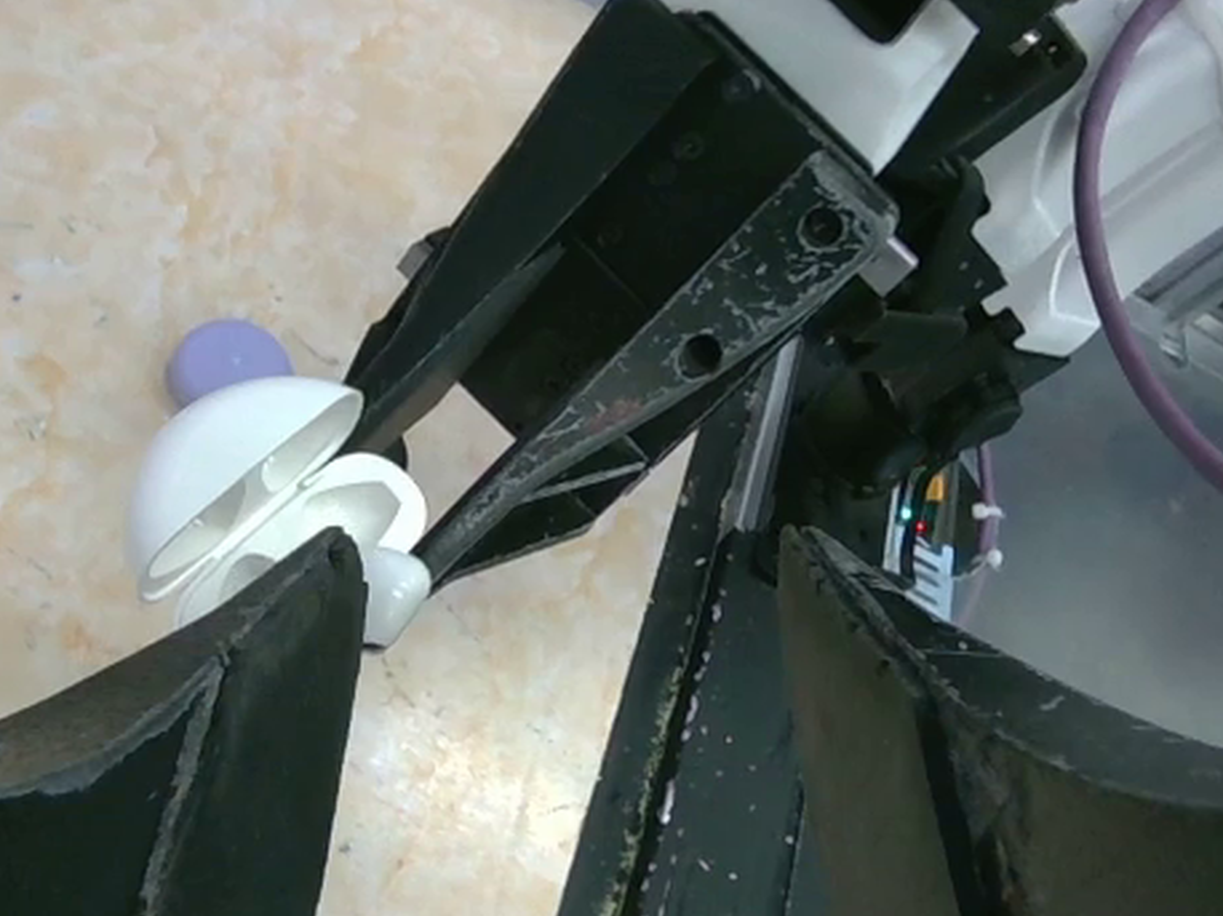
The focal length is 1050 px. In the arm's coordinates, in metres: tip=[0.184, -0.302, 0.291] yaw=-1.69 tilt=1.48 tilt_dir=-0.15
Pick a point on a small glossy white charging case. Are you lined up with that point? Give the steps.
Small glossy white charging case: at (241, 484)
Spot straight below the gripper: (300, 896)
Error right in the image ~ -0.047 m
Error up in the image ~ 0.012 m
Image right, in the arm's axes = (cos(yaw), sin(yaw)) = (cos(-1.69), sin(-1.69)) = (-0.119, -0.993)
Image up, in the arm's axes = (-sin(yaw), cos(yaw)) = (0.993, -0.119)
Move = error right * image right + error up * image up = -0.047 * (-0.119, -0.993) + 0.012 * (0.993, -0.119) = (0.018, 0.045) m
Target = tip + move = (0.184, -0.302) + (0.018, 0.045) = (0.202, -0.257) m
Distance to move = sqrt(0.018**2 + 0.045**2) = 0.048 m
Lined up (within 0.02 m)? 0.048 >= 0.02, so no
